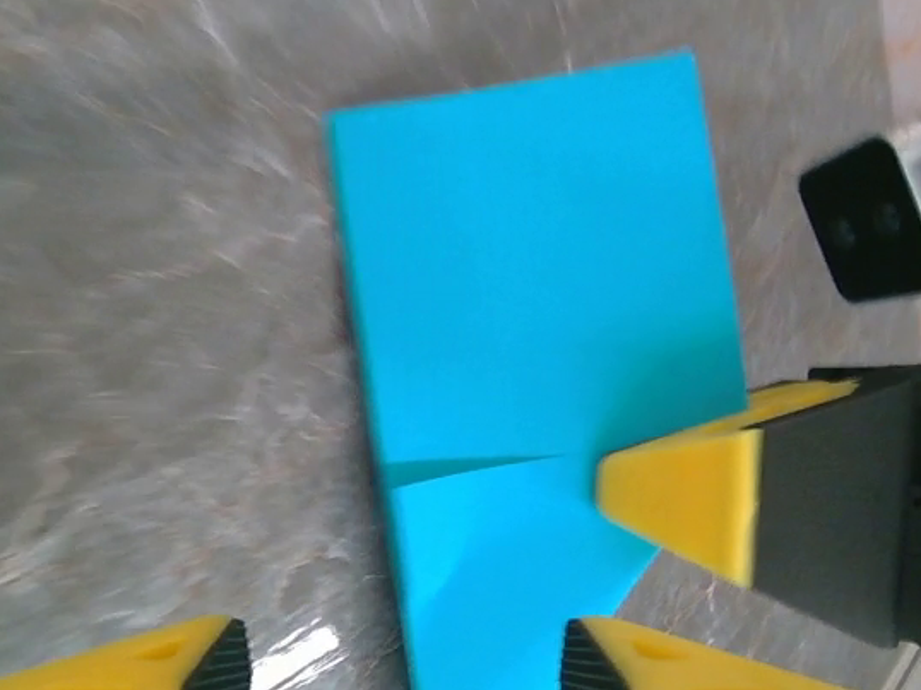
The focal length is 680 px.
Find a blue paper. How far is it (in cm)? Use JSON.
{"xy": [546, 326], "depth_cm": 17.6}
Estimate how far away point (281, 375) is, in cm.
16.5
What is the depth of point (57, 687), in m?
0.070
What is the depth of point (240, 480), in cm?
15.8
